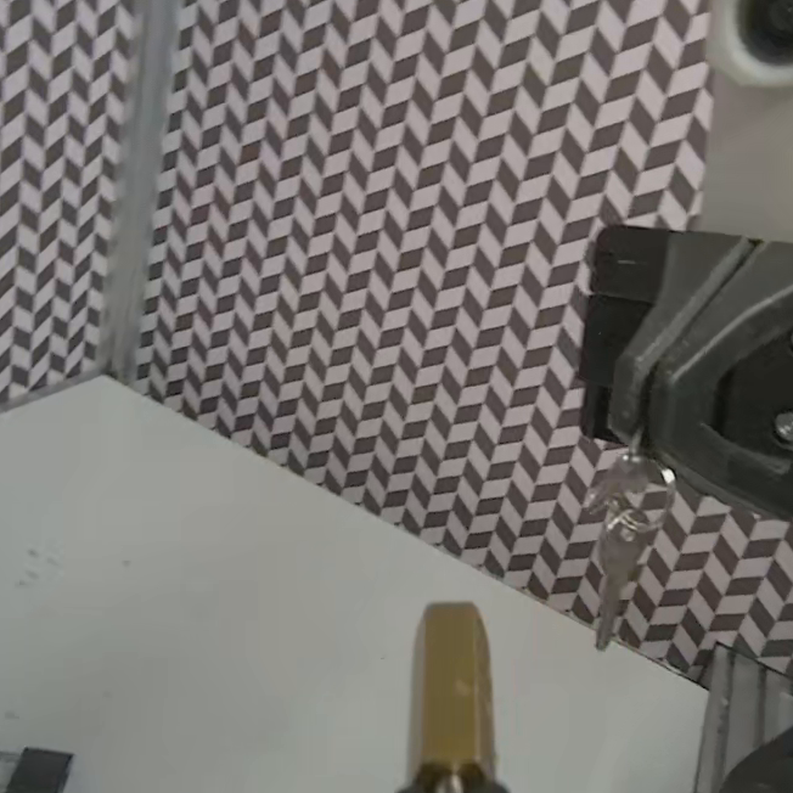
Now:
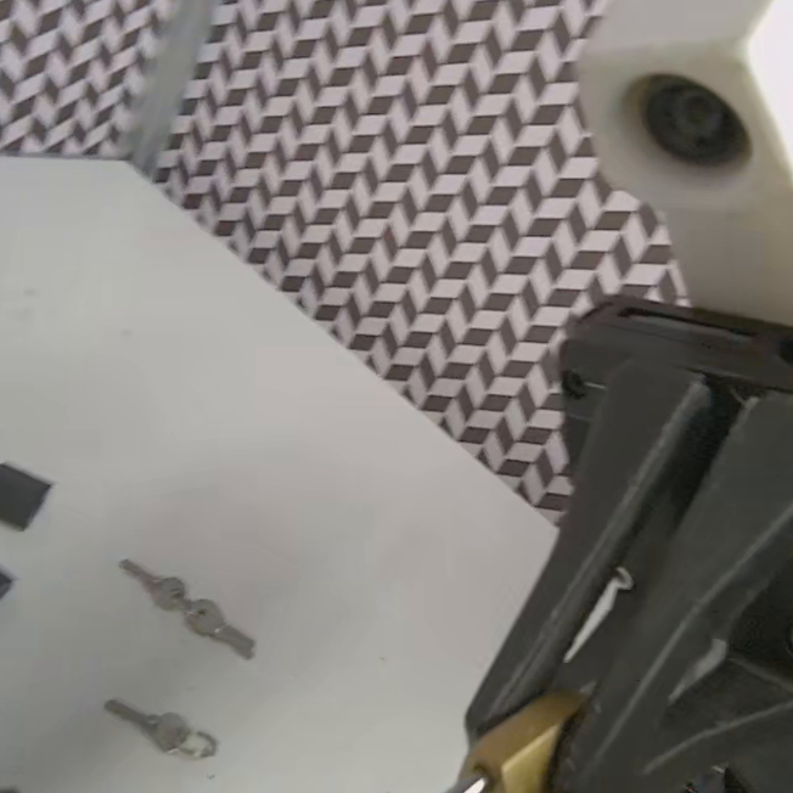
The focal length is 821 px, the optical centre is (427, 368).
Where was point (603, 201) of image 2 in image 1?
[536, 298]
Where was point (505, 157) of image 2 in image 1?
[438, 280]
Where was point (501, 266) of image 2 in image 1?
[461, 379]
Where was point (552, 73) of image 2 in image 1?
[459, 195]
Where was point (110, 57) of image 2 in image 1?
[67, 287]
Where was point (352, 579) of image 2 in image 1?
[368, 750]
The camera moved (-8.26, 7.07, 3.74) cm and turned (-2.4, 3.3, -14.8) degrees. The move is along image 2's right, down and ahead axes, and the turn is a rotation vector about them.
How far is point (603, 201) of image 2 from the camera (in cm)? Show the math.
Same point in image 1: (536, 298)
Lens distortion: small, but non-square pixels can throw off triangulation
Depth: about 73.7 cm
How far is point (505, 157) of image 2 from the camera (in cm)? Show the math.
Same point in image 1: (438, 280)
Lens distortion: small, but non-square pixels can throw off triangulation
Depth: about 76.4 cm
